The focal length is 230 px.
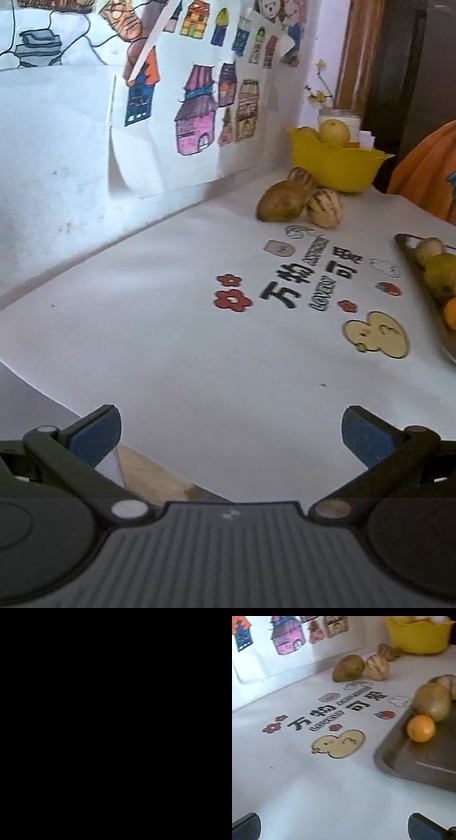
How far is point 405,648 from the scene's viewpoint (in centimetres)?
59.3

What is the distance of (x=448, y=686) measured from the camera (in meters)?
0.341

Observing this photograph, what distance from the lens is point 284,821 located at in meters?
0.200

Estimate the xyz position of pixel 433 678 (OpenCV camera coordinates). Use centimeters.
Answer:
(17.5, -10.2, 42.2)

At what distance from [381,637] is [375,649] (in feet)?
0.153

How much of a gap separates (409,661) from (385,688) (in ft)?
0.592

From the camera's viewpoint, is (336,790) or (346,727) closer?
(336,790)

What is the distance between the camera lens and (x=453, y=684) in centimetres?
33.9

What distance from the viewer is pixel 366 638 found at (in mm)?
631

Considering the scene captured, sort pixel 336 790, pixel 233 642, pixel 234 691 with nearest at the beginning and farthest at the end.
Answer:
pixel 336 790, pixel 233 642, pixel 234 691

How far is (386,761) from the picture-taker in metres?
0.245

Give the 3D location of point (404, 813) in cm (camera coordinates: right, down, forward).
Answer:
(5.6, 7.6, 19.1)

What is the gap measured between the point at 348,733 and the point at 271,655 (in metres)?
0.269

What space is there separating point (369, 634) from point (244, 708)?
41.1 centimetres

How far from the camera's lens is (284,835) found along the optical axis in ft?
0.613

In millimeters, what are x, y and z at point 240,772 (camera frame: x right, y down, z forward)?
(-136, 56, 273)

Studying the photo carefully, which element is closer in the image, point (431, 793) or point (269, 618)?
point (431, 793)

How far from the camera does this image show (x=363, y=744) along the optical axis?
287 millimetres

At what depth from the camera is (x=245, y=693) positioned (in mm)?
448

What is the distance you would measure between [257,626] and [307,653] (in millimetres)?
136

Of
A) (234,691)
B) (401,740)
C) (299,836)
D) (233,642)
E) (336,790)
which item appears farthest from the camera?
(234,691)

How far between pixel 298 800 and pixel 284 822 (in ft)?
0.094

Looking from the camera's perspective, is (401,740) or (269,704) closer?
(401,740)
